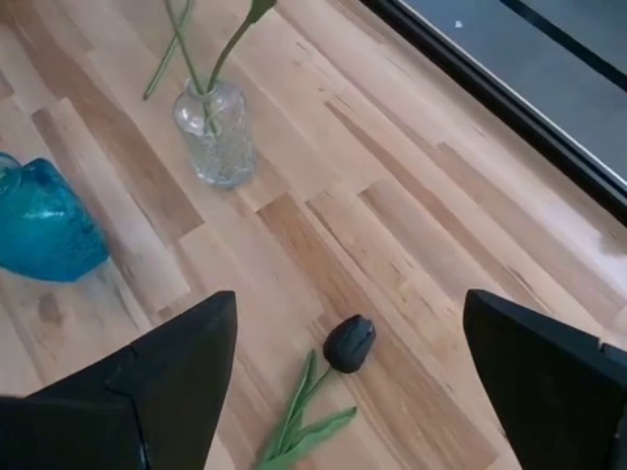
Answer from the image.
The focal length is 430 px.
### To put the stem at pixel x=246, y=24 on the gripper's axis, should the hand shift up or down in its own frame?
up

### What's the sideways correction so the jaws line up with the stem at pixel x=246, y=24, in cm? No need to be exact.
6cm to the left

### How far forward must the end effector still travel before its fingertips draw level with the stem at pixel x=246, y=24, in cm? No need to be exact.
roughly 21cm

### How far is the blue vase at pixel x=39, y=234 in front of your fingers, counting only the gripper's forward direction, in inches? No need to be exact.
roughly 7in

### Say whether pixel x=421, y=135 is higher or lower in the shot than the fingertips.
higher

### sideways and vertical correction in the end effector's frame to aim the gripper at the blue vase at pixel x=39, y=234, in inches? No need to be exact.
8in to the left and 2in down

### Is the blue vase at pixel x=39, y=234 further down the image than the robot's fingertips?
no

